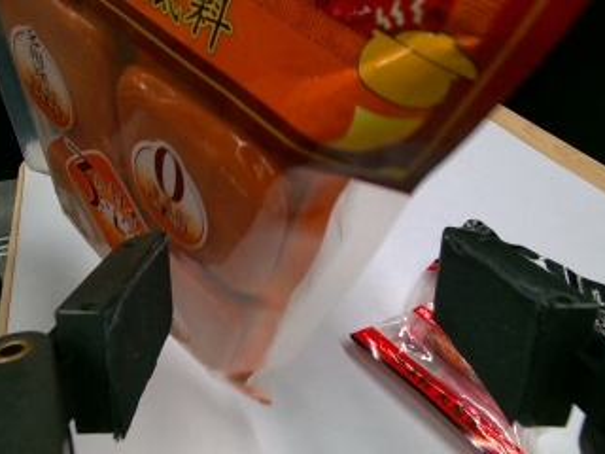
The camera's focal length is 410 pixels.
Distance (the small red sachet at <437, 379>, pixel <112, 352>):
0.215 meters
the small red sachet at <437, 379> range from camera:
0.239 meters
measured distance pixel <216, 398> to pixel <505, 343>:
0.192 meters
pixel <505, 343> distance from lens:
0.081 meters
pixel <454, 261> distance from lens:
0.098 meters
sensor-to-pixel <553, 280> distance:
0.080 meters
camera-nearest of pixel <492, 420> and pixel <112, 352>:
pixel <112, 352>
